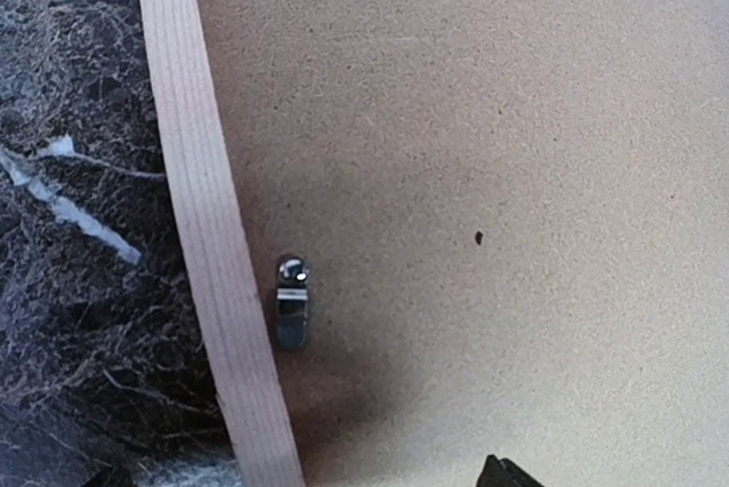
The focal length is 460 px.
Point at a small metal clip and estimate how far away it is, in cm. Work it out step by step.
Location: (292, 295)
Endpoints: (292, 256), (292, 348)
Size in pixels = 348 - 256 = 92 px
Real size ~ 2.4 cm
Distance from the camera = focal length * real size / size in pixels = 460 * 2.4 / 92 = 12.0 cm
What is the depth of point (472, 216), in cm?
12.7
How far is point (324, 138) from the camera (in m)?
0.12
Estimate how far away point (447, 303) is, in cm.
12.5
